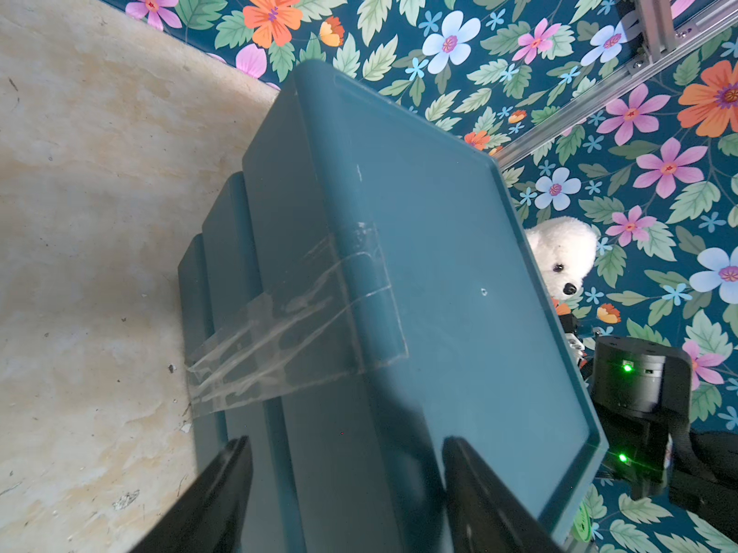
farther one between pixel column 671, row 485 and pixel column 430, row 106:
pixel column 430, row 106
measured distance pixel column 24, row 73 to pixel column 461, row 150:
36.6cm
spatial distance pixel column 650, row 322 to pixel column 277, row 59:
76.5cm
range to pixel column 277, row 59:
43.9cm
pixel column 461, row 150 camera depth:
21.9cm
pixel column 650, row 322 z distance from camera:
59.7cm
range to pixel column 339, row 275:
10.8cm
camera depth of pixel column 24, row 73:
24.6cm
